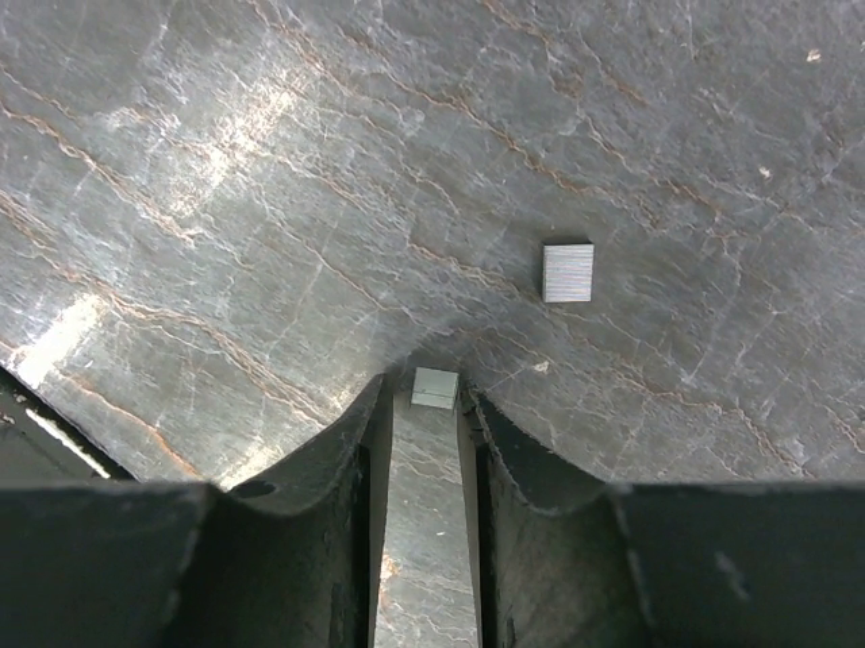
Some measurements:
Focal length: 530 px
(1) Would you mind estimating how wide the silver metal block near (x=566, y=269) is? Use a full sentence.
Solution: To grasp the silver metal block near (x=566, y=269), the gripper must open about 1.2 cm.
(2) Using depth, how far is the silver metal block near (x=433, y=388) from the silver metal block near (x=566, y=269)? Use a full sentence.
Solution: In the real scene, the silver metal block near (x=433, y=388) and the silver metal block near (x=566, y=269) are separated by 5.1 cm, point to point.
